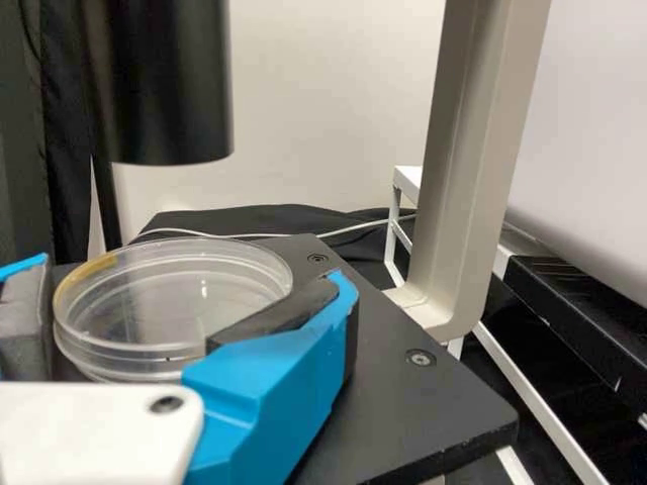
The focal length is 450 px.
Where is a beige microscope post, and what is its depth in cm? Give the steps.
Location: (456, 171)
Opposite edges: (425, 157), (513, 176)
Span in the image = √((513 - 425)² + (176 - 157)²) = 90 px
Actual span ≈ 4.1 cm
Depth = focal length × actual span / span in the image = 450 × 4.1 / 90 = 20.5 cm
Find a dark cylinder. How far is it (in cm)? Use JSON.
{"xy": [163, 81], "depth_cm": 12.7}
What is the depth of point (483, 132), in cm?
19.0
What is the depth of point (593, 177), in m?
0.263
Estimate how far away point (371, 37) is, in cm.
77.3
